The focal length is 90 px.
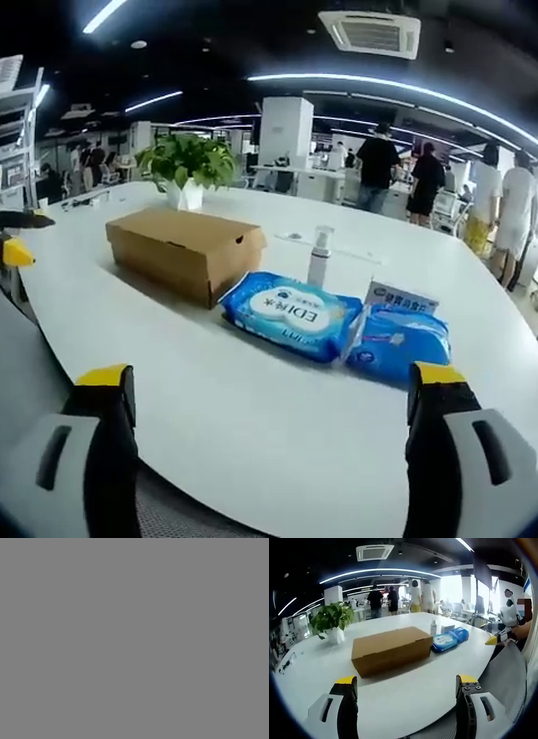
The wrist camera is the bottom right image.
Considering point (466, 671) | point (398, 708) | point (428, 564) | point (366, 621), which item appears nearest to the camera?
point (398, 708)

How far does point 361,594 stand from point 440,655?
6.608 metres

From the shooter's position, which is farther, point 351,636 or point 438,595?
point 438,595

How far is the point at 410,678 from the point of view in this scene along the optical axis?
269 mm

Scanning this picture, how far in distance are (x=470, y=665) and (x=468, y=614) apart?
2461mm

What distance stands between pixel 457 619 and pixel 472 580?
3190mm

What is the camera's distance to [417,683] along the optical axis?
0.809 ft

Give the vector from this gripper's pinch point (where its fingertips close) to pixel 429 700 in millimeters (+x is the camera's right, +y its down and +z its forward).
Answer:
(64, 118, 64)

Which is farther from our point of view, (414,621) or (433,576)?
(433,576)

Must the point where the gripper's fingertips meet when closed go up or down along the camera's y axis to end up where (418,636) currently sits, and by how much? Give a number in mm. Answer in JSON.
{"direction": "up", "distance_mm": 56}

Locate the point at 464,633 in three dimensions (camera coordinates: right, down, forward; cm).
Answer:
(34.8, -2.6, 45.6)

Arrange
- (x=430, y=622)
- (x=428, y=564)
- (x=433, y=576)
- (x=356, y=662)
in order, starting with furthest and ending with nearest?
(x=433, y=576) → (x=428, y=564) → (x=430, y=622) → (x=356, y=662)

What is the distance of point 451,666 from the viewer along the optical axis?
0.298 m

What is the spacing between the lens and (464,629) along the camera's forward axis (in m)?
0.472

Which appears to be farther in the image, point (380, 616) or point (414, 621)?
point (380, 616)

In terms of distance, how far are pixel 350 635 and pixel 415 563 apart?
15.363ft

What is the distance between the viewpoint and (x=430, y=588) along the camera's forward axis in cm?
278.7

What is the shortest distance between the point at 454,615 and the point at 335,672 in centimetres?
308.5

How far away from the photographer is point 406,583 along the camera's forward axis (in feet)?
19.269

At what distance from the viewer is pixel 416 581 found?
2660 mm

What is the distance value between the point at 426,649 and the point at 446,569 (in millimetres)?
5166

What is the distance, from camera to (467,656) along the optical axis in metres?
0.337

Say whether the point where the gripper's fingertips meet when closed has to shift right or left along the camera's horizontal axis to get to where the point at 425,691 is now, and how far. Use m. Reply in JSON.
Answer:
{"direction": "right", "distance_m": 0.056}

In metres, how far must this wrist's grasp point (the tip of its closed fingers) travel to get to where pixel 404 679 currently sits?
0.164

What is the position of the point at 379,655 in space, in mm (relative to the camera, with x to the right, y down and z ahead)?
(-81, 53, 256)

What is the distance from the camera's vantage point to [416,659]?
1.128 ft

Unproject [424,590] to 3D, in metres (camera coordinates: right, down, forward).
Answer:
(0.640, -1.730, 2.855)
